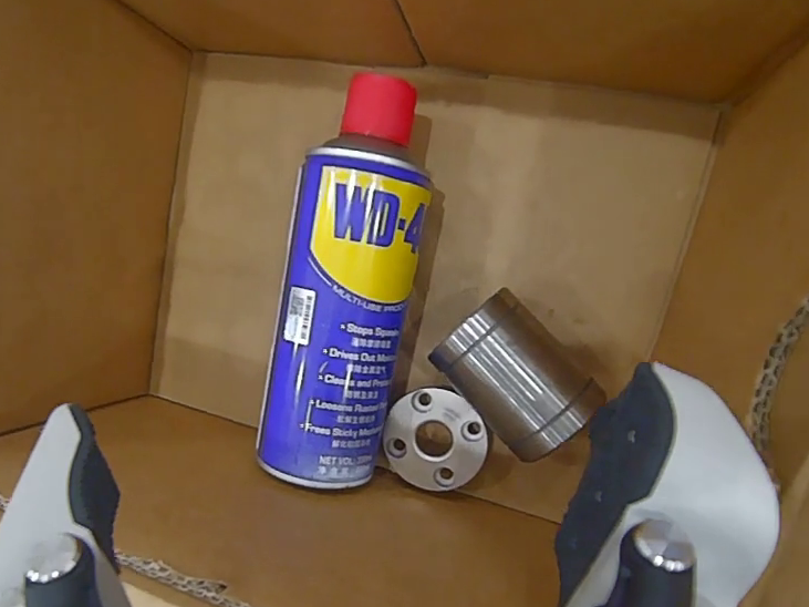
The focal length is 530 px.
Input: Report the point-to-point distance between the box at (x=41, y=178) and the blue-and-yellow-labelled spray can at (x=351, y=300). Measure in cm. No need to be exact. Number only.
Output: 15
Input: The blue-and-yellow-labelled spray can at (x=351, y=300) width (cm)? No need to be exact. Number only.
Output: 6
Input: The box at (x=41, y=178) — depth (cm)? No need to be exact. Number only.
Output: 24
